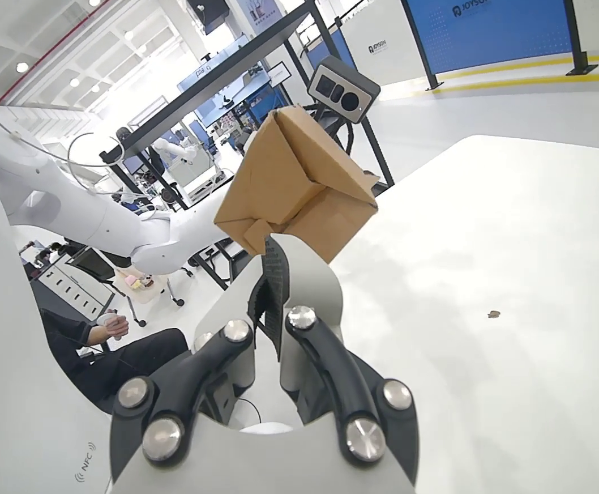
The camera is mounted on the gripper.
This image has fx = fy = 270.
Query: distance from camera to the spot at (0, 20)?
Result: The camera is 275.1 cm from the spot at (0, 20).
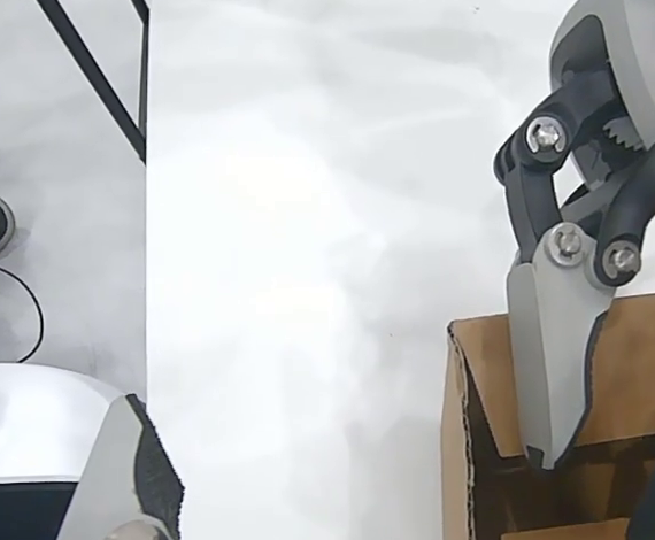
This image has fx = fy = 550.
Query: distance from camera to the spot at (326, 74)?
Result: The camera is 31.4 cm from the spot at (326, 74).
